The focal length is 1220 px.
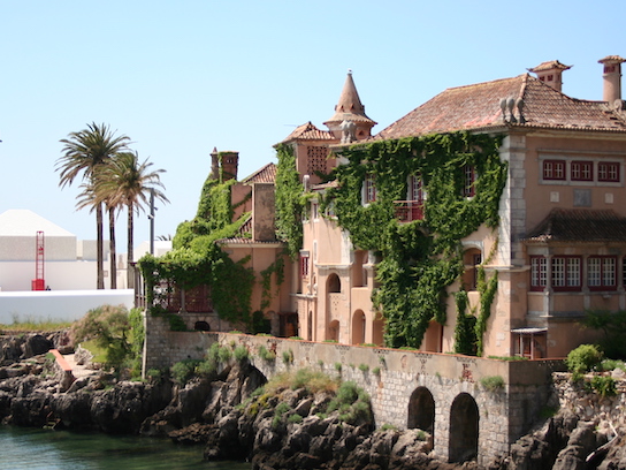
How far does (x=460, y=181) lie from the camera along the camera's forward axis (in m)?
44.7

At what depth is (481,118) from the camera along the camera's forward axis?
44929 millimetres

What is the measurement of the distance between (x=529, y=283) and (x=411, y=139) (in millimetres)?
7843

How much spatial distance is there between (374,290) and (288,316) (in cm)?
928

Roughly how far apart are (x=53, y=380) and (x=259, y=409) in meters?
14.2

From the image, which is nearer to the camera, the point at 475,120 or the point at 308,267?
the point at 475,120

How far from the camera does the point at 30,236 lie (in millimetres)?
79674

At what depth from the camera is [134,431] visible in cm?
5183

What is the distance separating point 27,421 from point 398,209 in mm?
19798

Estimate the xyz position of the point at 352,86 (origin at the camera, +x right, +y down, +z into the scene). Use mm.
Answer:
(1898, -7069, 58431)

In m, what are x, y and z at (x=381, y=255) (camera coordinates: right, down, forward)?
(2.74, 0.81, 49.06)

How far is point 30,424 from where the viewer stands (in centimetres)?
5438

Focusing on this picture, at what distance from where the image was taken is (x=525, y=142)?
42.6 m

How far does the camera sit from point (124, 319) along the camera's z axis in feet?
195

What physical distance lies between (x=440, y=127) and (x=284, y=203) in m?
12.3

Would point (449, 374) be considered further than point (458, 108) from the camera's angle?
No

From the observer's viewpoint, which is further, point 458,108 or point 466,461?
point 458,108

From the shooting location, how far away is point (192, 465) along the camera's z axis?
148 ft

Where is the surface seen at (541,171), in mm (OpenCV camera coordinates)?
(8006, -2240, 42979)

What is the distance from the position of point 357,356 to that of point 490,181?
310 inches

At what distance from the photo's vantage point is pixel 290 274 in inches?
2269
